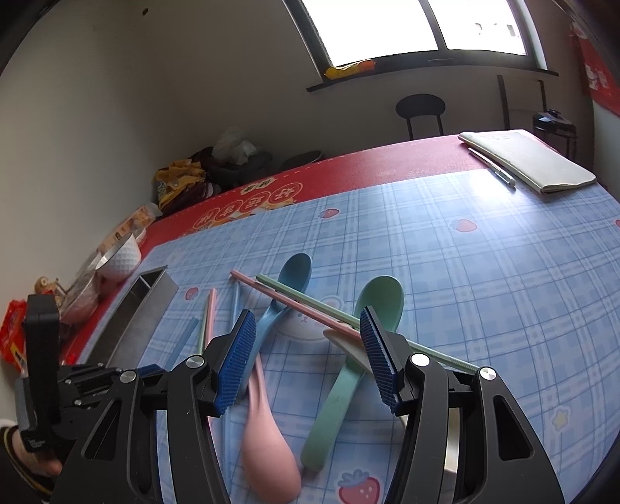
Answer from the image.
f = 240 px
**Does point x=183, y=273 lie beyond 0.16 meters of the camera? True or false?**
True

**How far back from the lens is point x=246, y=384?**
About 0.163 meters

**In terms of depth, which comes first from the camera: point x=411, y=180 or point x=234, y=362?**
Point x=234, y=362

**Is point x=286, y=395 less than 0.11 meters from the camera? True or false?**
False

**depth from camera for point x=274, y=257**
About 0.297 meters

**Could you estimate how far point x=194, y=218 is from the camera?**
About 0.580 meters

